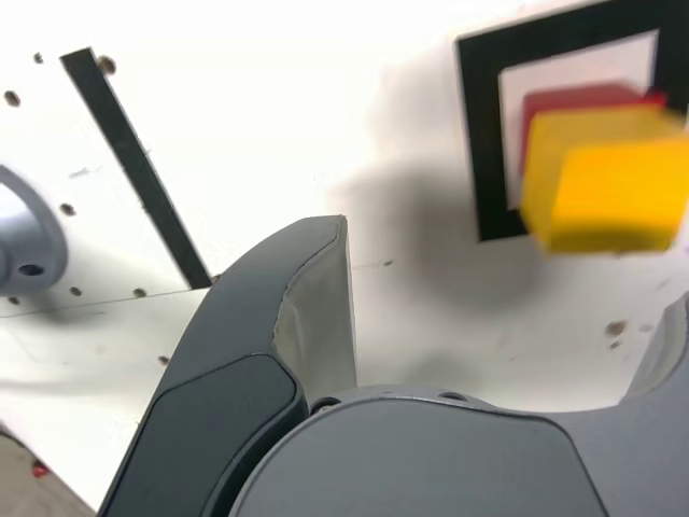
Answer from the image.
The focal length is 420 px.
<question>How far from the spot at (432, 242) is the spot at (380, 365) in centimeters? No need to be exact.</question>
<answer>approximately 11 cm</answer>
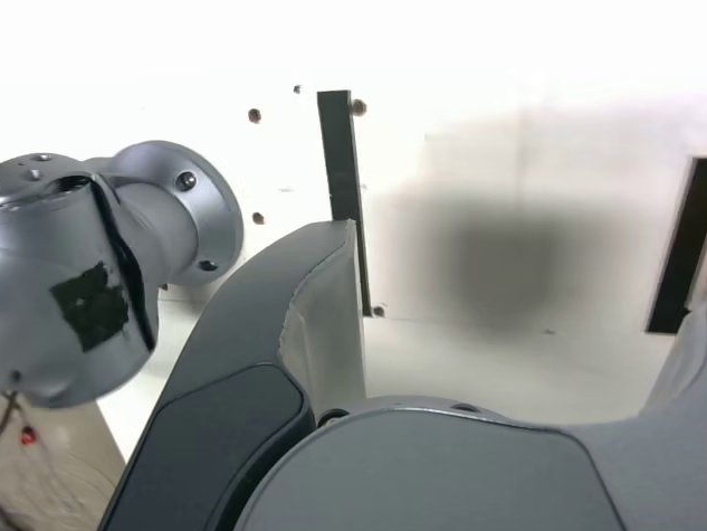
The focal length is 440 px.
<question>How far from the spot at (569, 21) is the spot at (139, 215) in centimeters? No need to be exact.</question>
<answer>approximately 24 cm</answer>
